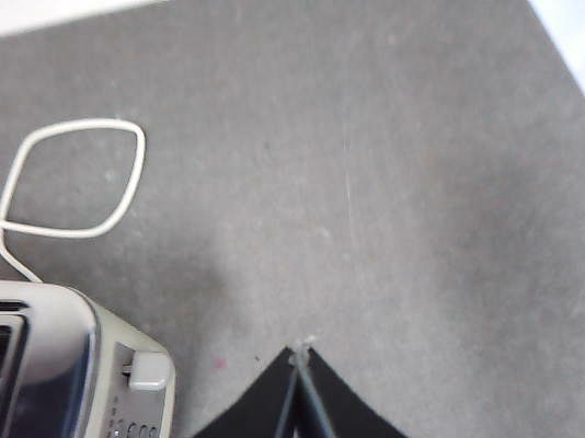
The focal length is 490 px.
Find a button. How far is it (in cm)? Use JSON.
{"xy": [150, 369], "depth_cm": 35.3}
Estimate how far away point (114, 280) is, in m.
0.524
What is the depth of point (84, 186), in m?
0.571
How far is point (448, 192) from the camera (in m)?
0.532
